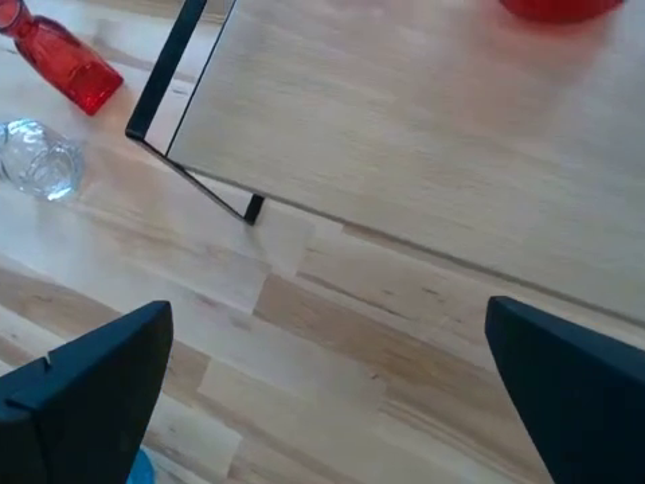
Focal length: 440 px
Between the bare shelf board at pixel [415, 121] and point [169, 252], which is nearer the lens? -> bare shelf board at pixel [415, 121]
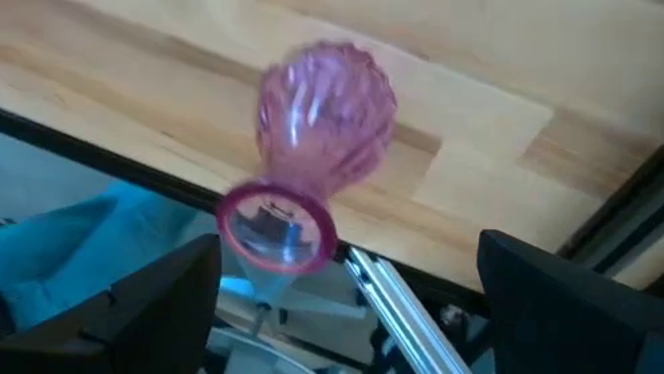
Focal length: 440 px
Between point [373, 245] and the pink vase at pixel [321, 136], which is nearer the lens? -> pink vase at pixel [321, 136]
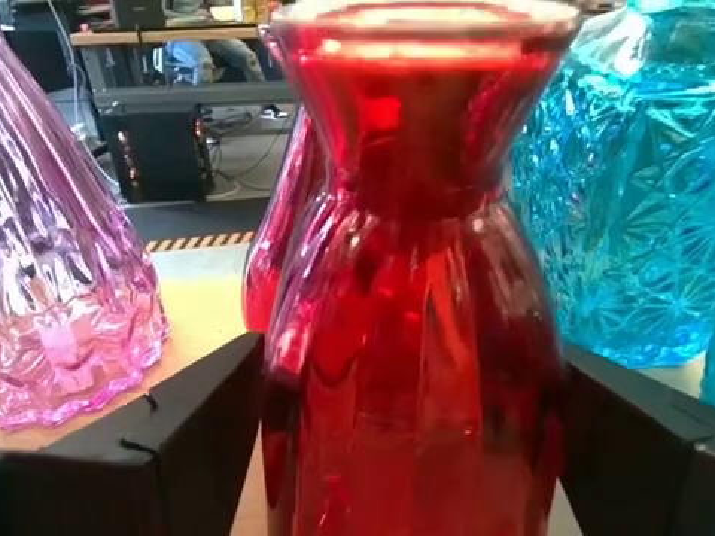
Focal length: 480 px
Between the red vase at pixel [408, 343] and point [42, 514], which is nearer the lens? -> point [42, 514]
